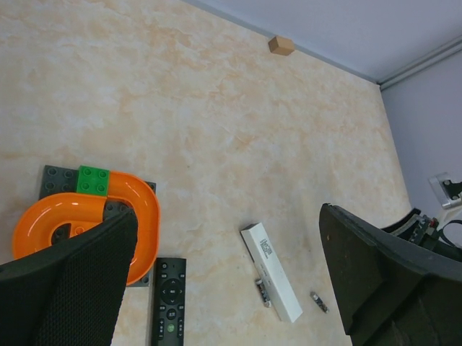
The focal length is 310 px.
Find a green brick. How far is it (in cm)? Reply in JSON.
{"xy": [92, 183], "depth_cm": 34.0}
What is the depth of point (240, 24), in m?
0.621
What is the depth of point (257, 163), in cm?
53.4
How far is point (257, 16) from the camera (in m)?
0.628
